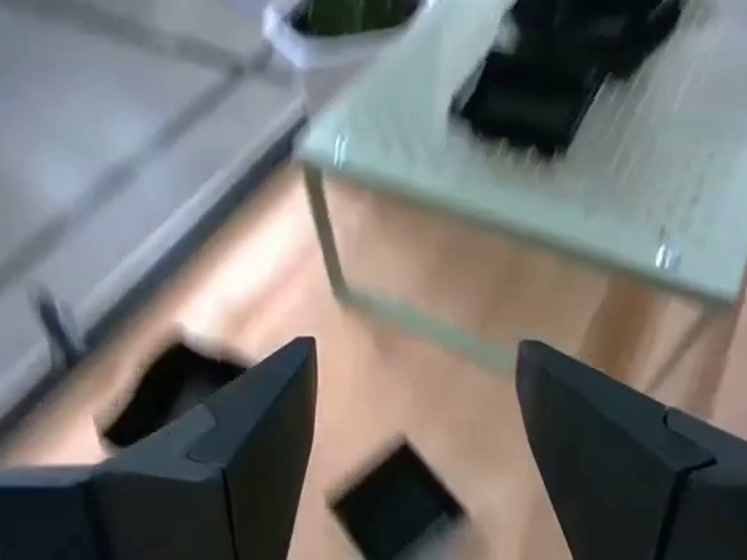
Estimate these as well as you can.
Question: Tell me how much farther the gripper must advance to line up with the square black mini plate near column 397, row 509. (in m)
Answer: 0.148 meters

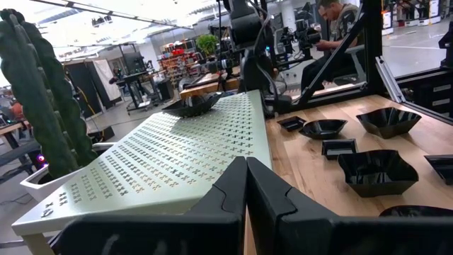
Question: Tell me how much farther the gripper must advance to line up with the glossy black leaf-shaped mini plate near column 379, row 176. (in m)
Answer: 0.284 meters

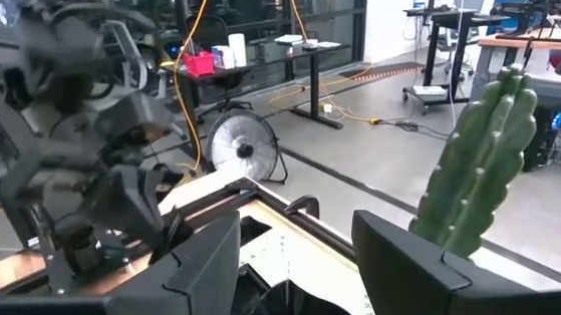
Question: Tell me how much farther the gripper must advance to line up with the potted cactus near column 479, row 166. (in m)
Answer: 0.153 meters

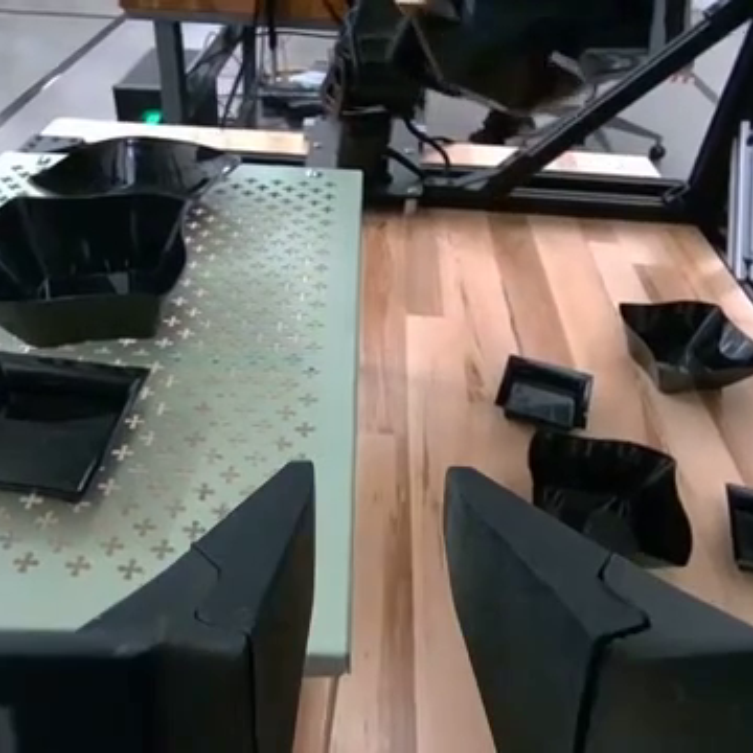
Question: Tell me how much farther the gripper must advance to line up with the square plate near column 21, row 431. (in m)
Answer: 0.126 meters

